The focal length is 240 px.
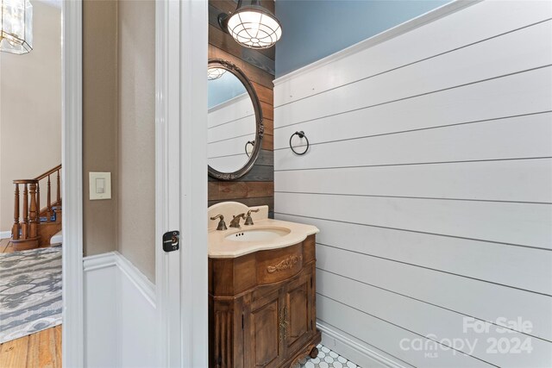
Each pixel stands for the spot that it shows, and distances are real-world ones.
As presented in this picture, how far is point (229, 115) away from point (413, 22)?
1171 mm

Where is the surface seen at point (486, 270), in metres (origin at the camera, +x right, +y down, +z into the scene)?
(0.90, 0.37, 1.03)

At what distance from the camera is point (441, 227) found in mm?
1140

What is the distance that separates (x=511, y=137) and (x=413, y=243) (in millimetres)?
608

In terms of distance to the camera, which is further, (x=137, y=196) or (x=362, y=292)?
(x=362, y=292)

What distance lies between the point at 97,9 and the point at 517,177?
1.85 metres

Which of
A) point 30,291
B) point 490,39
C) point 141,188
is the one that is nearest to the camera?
point 141,188

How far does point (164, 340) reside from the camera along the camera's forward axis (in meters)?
0.70

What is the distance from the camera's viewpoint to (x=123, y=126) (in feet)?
3.22

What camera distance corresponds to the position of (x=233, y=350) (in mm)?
1031

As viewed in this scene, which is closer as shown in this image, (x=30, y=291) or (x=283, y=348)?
(x=283, y=348)

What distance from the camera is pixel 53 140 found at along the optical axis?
4191mm

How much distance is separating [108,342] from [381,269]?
1.36m

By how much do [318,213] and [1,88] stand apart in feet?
17.7

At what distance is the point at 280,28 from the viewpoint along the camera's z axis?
155 centimetres

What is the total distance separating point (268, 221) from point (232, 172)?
0.46 meters

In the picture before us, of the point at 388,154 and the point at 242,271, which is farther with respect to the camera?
the point at 388,154

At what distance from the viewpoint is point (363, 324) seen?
1.42 metres

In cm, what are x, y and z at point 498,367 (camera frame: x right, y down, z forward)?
(94, 78, 101)

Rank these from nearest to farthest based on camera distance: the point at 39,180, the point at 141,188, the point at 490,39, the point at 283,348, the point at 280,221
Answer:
the point at 141,188 < the point at 490,39 < the point at 283,348 < the point at 280,221 < the point at 39,180

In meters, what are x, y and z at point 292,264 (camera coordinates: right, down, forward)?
(0.09, 0.44, 1.30)

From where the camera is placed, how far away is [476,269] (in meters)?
1.05

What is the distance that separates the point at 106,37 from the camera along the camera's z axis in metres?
1.03
